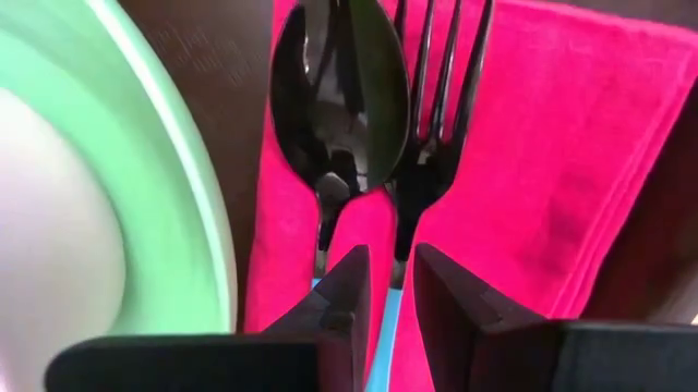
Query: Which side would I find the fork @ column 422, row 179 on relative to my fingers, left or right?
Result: Hmm, right.
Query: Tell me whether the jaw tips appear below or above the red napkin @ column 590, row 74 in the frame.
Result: The jaw tips appear below the red napkin @ column 590, row 74 in the frame.
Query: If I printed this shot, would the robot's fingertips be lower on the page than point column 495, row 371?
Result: No.
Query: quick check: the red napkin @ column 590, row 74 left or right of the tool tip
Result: Should be right.
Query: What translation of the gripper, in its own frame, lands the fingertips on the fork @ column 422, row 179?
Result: Go 1.1 cm right, 2.1 cm up and 1.3 cm forward.
